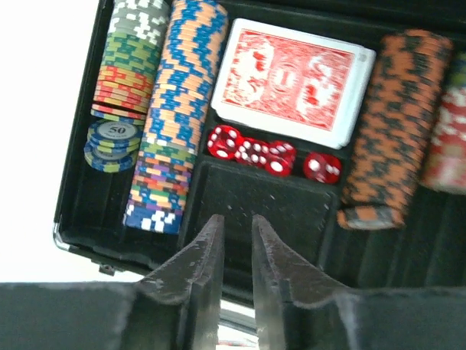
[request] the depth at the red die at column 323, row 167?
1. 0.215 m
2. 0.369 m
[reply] 1. 0.215 m
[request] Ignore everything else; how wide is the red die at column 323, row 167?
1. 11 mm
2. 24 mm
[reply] 2. 24 mm
